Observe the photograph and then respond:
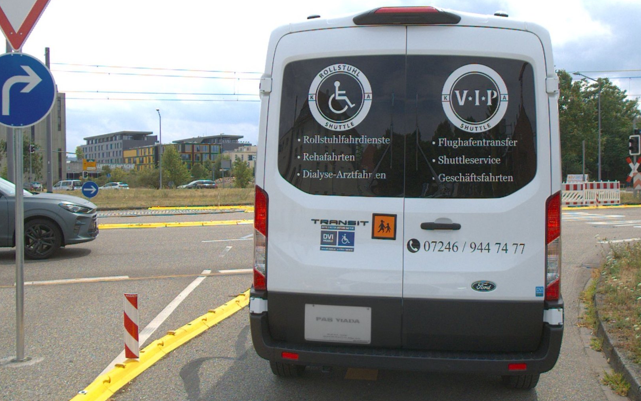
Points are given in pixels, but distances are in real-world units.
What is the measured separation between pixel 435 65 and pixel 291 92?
910 mm

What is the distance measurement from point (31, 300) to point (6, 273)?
8.77 ft

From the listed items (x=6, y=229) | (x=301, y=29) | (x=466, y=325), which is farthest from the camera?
(x=6, y=229)

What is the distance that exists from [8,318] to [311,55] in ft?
16.4

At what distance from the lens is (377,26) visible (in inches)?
154

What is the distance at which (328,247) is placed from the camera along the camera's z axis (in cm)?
384

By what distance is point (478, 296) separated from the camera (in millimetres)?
3771

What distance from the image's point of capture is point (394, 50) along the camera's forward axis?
3887 mm

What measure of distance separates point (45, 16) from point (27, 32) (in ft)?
0.67

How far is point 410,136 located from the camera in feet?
12.4

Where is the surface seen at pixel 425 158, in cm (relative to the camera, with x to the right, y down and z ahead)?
(63, -24, 385)

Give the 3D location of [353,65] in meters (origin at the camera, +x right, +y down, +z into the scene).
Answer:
(0.20, -0.79, 3.92)

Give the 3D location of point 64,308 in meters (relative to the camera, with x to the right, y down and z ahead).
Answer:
(-2.98, 1.20, 7.56)

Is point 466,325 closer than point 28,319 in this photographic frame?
Yes

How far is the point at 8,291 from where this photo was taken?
340 inches

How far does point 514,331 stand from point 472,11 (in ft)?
6.03

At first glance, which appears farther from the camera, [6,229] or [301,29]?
[6,229]

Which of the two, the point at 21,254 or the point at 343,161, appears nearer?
the point at 343,161

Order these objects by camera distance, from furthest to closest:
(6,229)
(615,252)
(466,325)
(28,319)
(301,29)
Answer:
(6,229)
(615,252)
(28,319)
(301,29)
(466,325)

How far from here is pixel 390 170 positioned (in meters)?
3.81

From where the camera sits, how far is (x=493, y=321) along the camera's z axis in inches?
146

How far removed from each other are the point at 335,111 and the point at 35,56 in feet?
10.4

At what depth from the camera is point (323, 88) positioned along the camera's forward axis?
12.9ft
